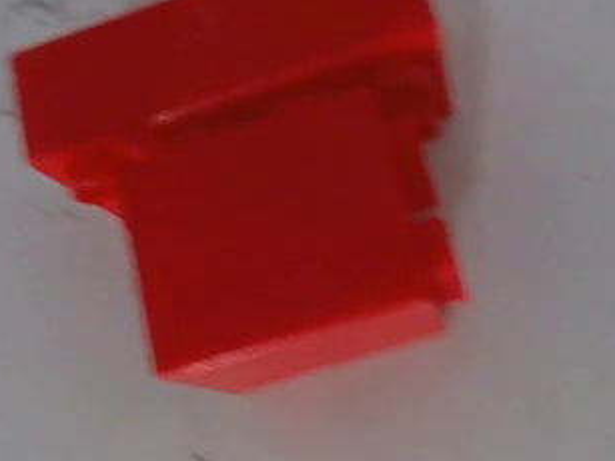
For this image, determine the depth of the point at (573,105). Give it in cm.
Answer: 13.3 cm.
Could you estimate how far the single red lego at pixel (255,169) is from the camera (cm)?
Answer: 11.0 cm.
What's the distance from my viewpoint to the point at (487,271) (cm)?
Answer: 12.9 cm.
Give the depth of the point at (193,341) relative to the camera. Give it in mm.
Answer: 105 mm.
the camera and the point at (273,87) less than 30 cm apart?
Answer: Yes.
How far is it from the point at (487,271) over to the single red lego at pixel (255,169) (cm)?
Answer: 4.4 cm.
